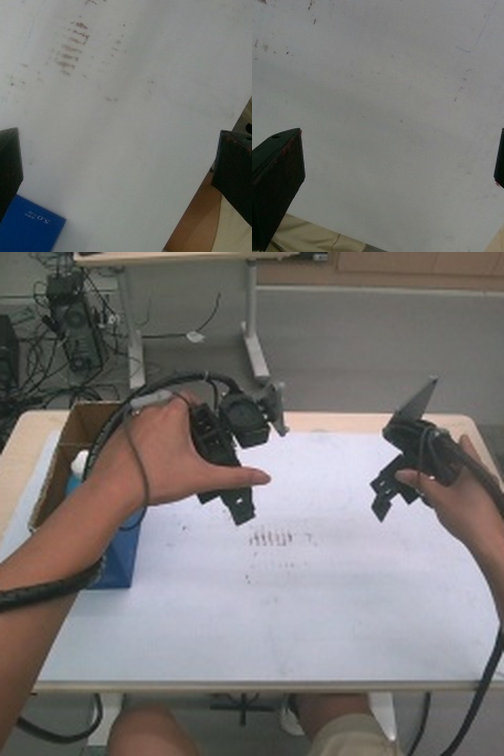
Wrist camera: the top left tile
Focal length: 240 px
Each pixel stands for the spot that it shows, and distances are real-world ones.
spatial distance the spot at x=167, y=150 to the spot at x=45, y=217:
18.7 cm
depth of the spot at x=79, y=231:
33.4 cm
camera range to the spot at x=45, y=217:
31.2 cm
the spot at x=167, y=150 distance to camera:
33.3 cm
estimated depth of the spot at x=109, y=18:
31.4 cm
